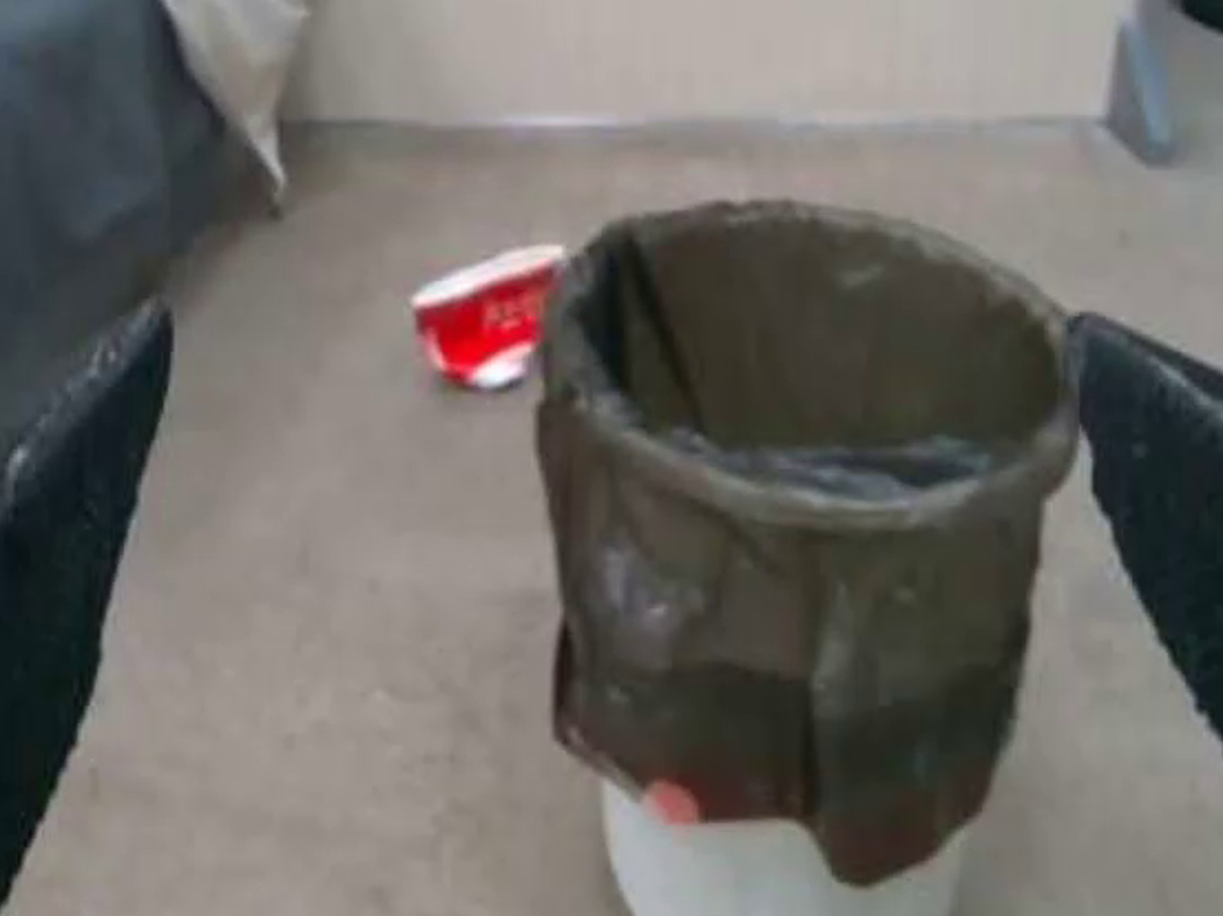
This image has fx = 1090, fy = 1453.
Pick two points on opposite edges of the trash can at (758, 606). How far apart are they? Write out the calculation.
Physical size ≈ 20.1 cm
Opposite edges: (561, 579), (1025, 643)
Size in the image = √((1025 − 561)² + (643 − 579)²) = 468 px
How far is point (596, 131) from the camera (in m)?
1.542
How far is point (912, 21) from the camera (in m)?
1.455
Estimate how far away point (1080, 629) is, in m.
0.738
